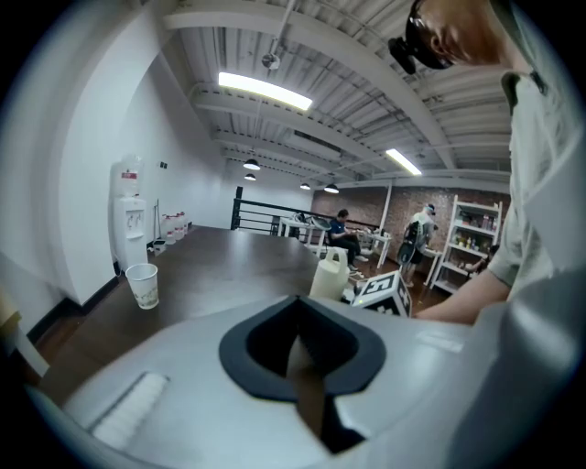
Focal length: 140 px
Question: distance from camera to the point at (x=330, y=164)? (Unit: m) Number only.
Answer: 4.574

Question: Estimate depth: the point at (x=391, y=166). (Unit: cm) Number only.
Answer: 322.7

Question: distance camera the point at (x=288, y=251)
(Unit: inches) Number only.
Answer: 32.7

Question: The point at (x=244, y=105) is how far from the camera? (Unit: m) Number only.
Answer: 1.953

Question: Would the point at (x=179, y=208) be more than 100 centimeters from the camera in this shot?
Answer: Yes

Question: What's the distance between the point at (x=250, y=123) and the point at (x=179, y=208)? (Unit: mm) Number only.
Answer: 2620

